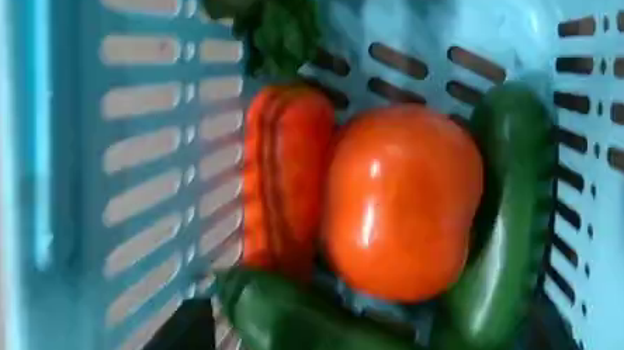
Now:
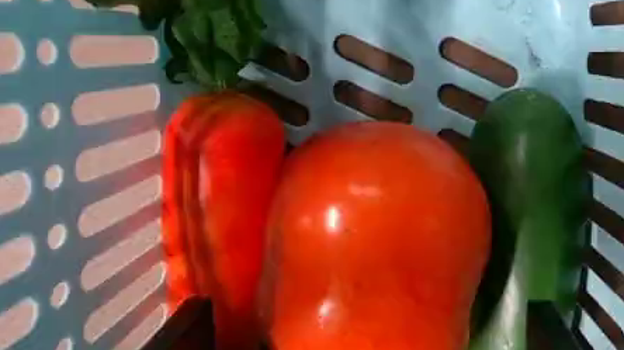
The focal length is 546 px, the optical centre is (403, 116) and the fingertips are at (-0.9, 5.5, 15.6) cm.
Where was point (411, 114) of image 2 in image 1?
[425, 102]
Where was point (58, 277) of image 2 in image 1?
[190, 202]
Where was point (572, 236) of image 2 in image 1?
[543, 189]
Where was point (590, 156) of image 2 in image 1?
[556, 131]
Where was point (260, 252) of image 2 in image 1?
[317, 198]
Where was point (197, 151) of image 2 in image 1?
[274, 124]
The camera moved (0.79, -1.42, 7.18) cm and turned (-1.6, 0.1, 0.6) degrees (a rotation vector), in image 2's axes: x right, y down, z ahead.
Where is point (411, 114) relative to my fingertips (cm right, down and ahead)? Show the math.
In image 1: (425, 102)
Lens distortion: small
Without the rotation = (425, 102) rotated by (1.6, -0.1, -0.6) degrees = (424, 87)
Disparity in y = 87 − 114 = -27 px
Pixels from centre = 87 − 116 = -29 px
Depth = (focal length × move down − pixels from centre × move ahead) / disparity = (546 × (-1.42) − (-29) × 7.18) / (-27) = (-775.32 − (-208.22)) / (-27) = -567.1 / (-27) = 21.0 cm
Right of the camera = (x − centre x) × depth / focal length = (411 − 403) × 21.0 / 546 = 0.3 cm
Down from the camera = (y − centre y) × depth / focal length = (114 − 116) × 21.0 / 546 = -0.1 cm
Offset = (right, down, depth) − fingertips = (0.3, -0.1, 21.0) − (-0.9, 5.5, 15.6) = (1.2, -5.6, 5.4) cm
Is that point where the fingertips would close? no
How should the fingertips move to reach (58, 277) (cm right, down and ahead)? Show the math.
In image 1: (190, 202)
Lens distortion: small
Without the rotation = (190, 202) rotated by (1.6, -0.1, -0.6) degrees = (191, 189)
Disparity in x = 191 − 58 = 133 px
Pixels from centre = 191 − 403 = -212 px
Depth = (focal length × move right − pixels from centre × move ahead) / disparity = (546 × 0.79 − (-212) × 7.18) / 133 = (431.34 − (-1522.16)) / 133 = 1953.5 / 133 = 14.7 cm
Right of the camera = (x − centre x) × depth / focal length = (58 − 403) × 14.7 / 546 = -9.3 cm
Down from the camera = (y − centre y) × depth / focal length = (277 − 116) × 14.7 / 546 = 4.3 cm
Offset = (right, down, depth) − fingertips = (-9.3, 4.3, 14.7) − (-0.9, 5.5, 15.6) = (-8.4, -1.2, -0.9) cm
Is that point where the fingertips would close? no
